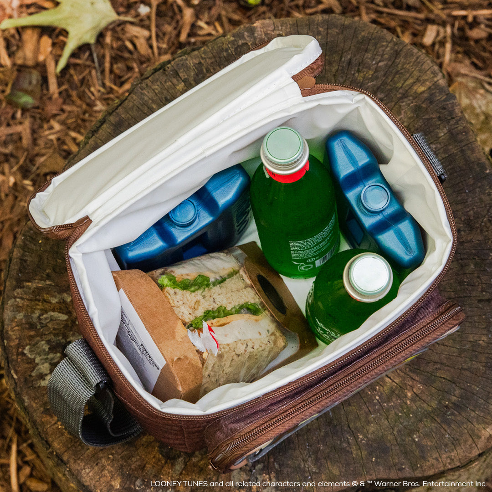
The real-world width of the sandwich is close to 65 millimeters.
To fit around the strap loop, the fingers should spread 44 millimeters.
The span of the cooler bag from edge to edge is 272 millimeters.
The distance from the camera to the cooler bag is 555 millimeters.
